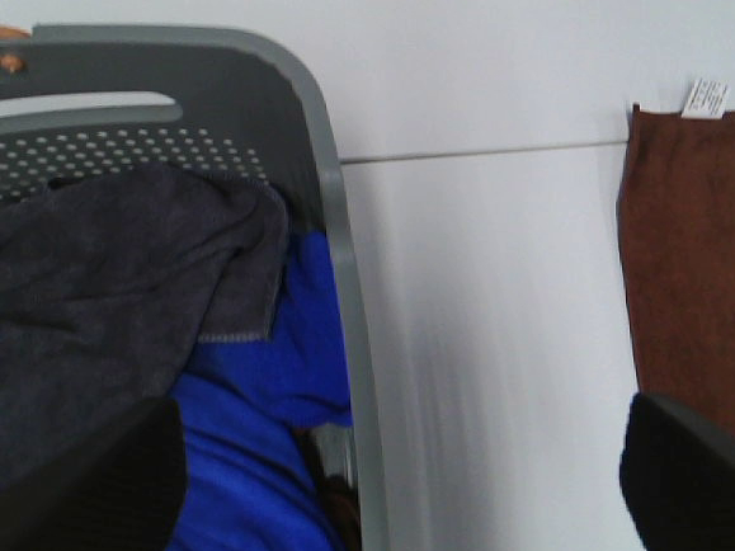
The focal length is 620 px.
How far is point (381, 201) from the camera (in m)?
0.455
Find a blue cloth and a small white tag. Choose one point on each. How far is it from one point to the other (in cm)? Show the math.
Blue cloth: at (255, 544), depth ≈ 33.7 cm
Small white tag: at (706, 100), depth ≈ 47.8 cm
Gap in the image plane ≈ 41.3 cm
Depth gap = 47.8 - 33.7 = 14.1 cm
Straight-line distance = √(gap in the image plane² + depth gap²) = √(41.3² + 14.1²) = 43.6 cm
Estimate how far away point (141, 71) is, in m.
0.286
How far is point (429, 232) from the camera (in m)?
0.450
